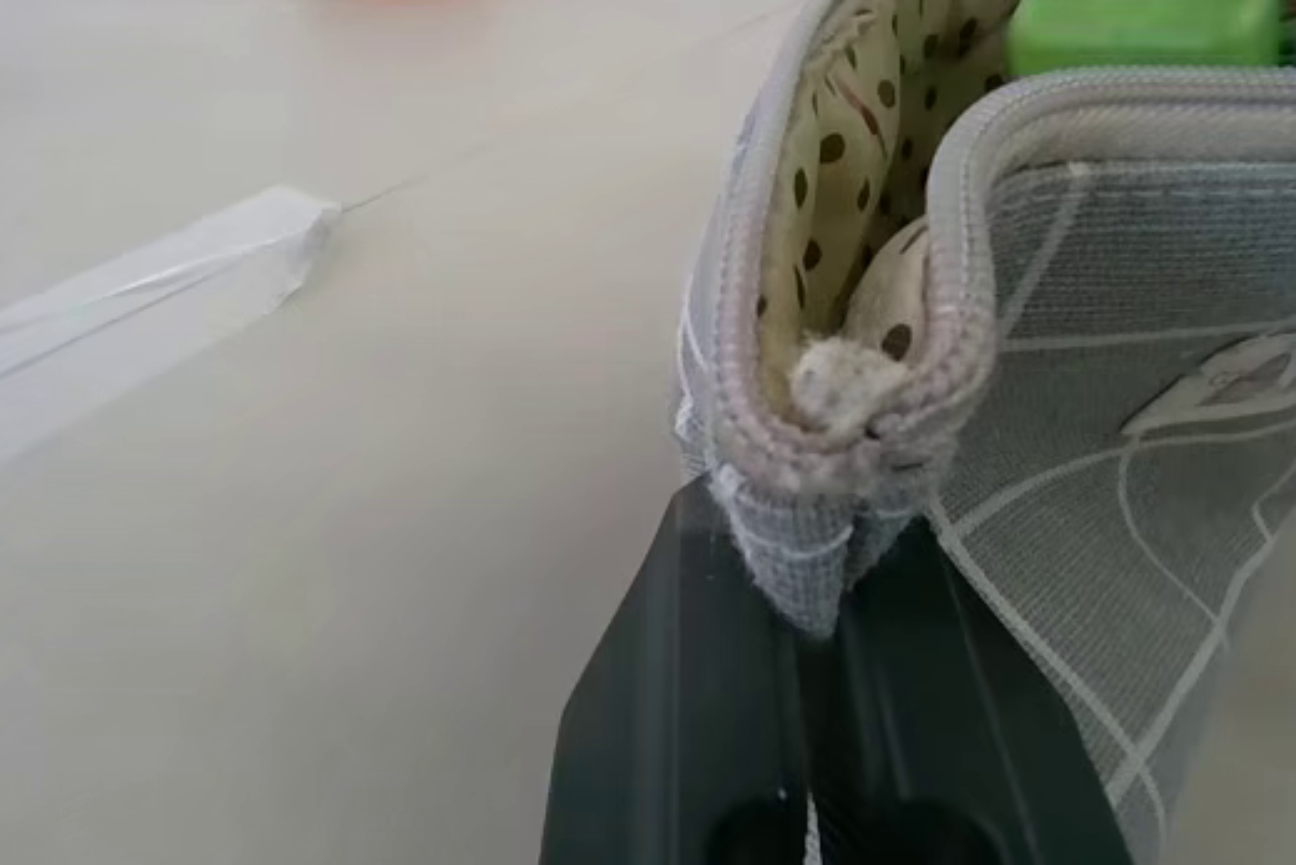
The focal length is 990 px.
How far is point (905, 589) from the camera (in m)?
0.071
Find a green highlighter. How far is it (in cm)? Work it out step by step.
Location: (1105, 3)
Edges: (1014, 15), (1283, 4)
Apparent size = sqrt((1283 - 1014)^2 + (15 - 4)^2) = 269 px
True size ≈ 2.7 cm
Distance = focal length * true size / apparent size = 990 * 2.7 / 269 = 9.9 cm
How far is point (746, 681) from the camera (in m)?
0.062
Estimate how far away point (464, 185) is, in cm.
29.1
